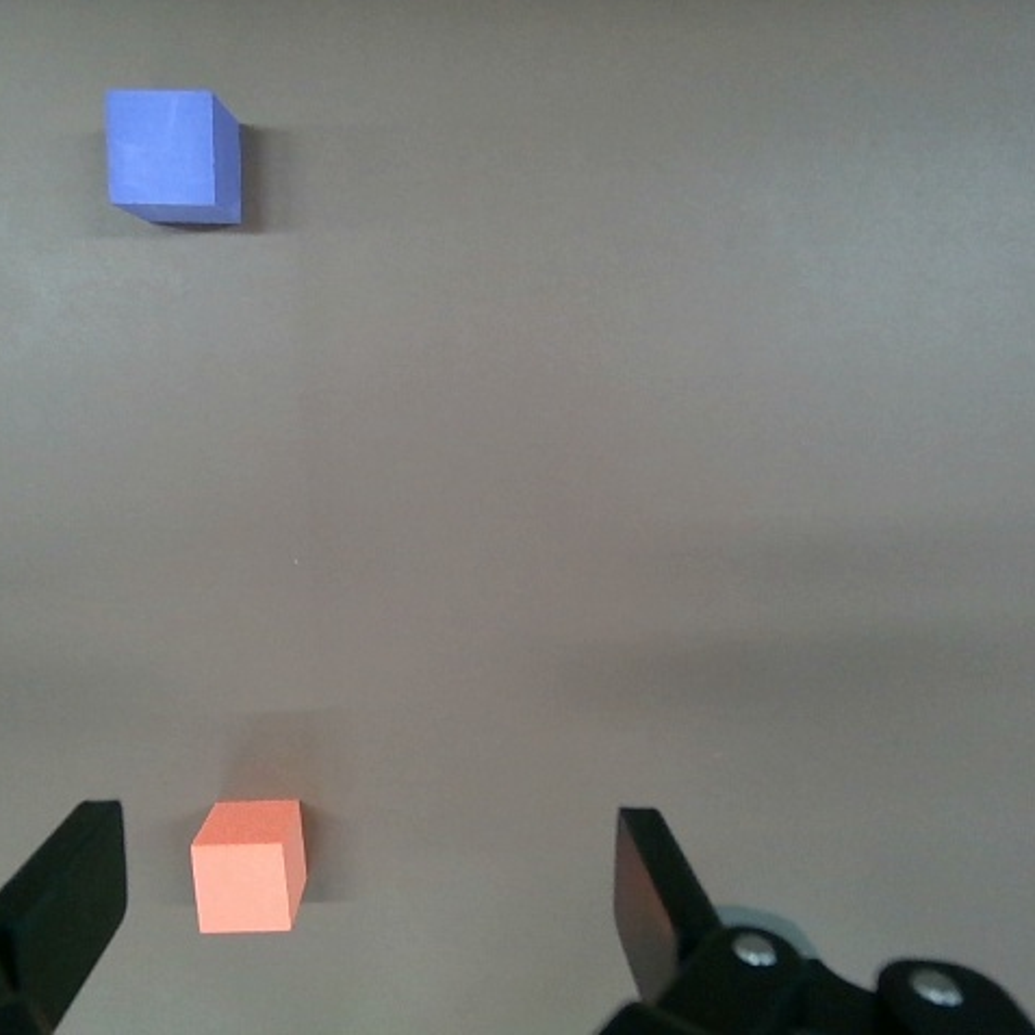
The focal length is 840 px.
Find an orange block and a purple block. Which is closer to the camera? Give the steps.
Orange block: at (252, 864), depth ≈ 54.0 cm
Purple block: at (174, 155), depth ≈ 45.7 cm
Depths: 45.7 < 54.0
Closer: purple block
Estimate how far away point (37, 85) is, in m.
0.512
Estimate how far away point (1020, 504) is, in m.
0.550
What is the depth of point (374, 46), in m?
0.506
